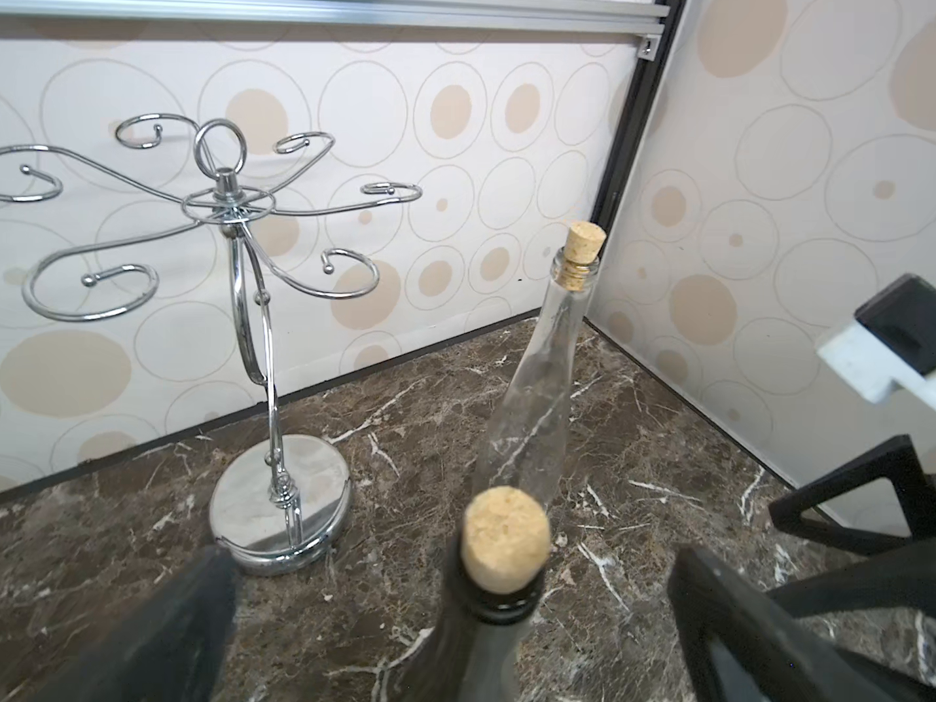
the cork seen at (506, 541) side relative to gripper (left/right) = right
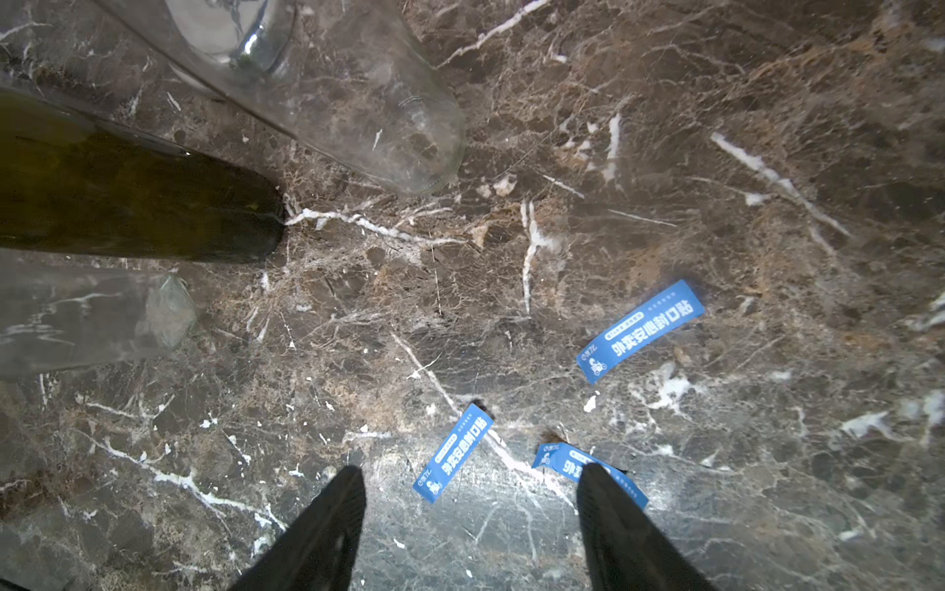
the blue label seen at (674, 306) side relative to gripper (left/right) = right
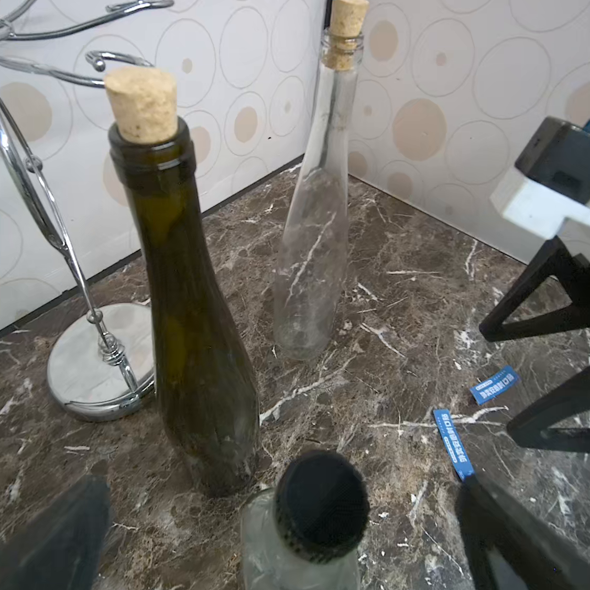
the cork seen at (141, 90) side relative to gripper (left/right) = left
